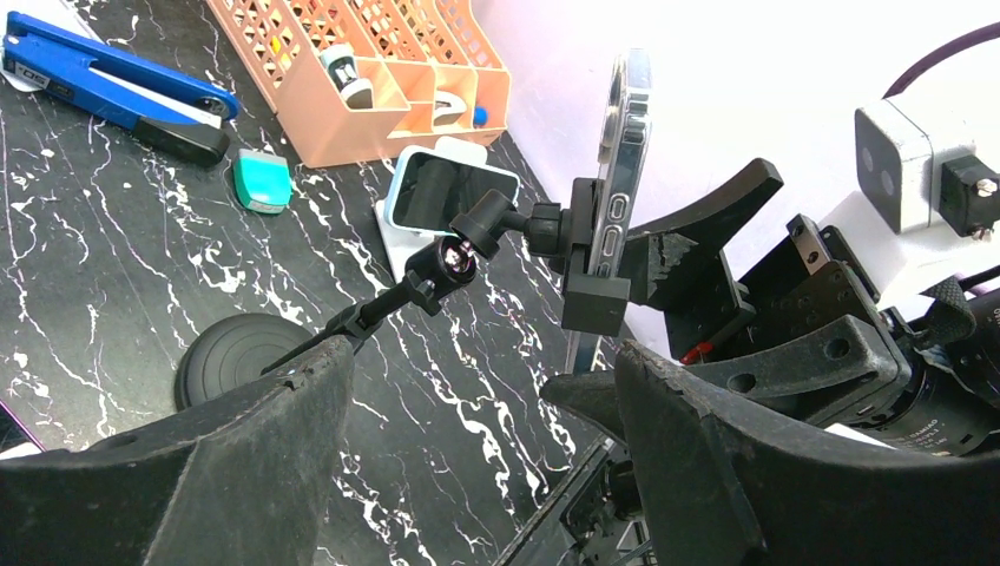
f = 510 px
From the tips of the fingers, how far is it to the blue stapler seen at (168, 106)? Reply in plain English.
My estimate: 39.6 centimetres.

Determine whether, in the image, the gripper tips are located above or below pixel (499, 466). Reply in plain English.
In the image, the gripper tips are above pixel (499, 466).

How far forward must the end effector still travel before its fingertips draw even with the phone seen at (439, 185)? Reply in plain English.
29.3 centimetres.

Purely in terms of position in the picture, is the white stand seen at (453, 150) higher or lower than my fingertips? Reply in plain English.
In the picture, the white stand seen at (453, 150) appears higher than the fingertips.

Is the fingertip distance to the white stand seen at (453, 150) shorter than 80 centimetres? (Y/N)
Y.

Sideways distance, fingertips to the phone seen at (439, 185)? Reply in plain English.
Maybe 4.5 centimetres to the left.

